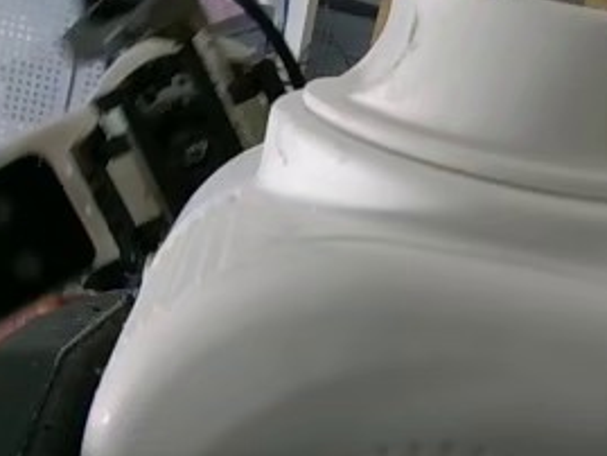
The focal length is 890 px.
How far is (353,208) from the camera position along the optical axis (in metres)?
0.068

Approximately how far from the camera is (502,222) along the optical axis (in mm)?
65

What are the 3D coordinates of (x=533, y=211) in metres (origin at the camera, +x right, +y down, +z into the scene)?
(0.017, -0.001, 0.064)

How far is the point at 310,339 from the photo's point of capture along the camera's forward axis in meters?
0.061

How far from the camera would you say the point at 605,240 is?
65 millimetres

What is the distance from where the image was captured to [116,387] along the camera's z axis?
0.064 metres

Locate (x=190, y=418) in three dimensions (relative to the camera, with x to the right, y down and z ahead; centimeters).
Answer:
(-0.8, 1.3, 6.1)

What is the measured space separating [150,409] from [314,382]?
1.2cm

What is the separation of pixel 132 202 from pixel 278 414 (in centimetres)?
18.8

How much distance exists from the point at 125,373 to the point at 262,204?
0.061 ft

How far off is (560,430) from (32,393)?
4.2 cm

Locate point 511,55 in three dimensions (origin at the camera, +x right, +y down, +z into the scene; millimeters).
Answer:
(15, -13, 64)

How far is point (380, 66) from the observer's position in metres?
0.071

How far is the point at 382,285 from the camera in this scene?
0.202 feet

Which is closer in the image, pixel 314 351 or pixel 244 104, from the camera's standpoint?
pixel 314 351

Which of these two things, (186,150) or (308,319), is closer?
(308,319)

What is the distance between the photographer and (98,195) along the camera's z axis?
0.797ft

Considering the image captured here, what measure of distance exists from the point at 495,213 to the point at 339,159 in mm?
13

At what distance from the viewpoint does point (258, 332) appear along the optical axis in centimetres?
6.1

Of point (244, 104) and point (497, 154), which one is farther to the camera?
point (244, 104)
